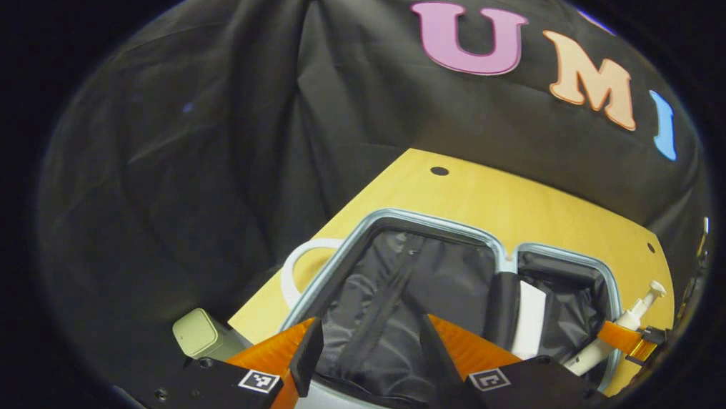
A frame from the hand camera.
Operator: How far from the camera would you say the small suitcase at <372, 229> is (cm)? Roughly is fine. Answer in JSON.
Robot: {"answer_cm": 36}
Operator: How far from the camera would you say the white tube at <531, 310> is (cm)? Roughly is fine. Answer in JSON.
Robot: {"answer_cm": 23}
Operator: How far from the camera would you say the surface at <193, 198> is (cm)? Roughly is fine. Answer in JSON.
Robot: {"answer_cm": 52}
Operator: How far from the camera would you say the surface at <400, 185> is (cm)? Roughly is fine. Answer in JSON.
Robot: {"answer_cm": 58}
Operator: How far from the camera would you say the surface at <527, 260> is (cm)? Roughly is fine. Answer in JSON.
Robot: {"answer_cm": 29}
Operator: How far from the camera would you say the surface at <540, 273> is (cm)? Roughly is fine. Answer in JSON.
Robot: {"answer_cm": 28}
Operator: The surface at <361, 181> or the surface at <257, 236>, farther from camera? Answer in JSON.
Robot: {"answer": "surface at <361, 181>"}
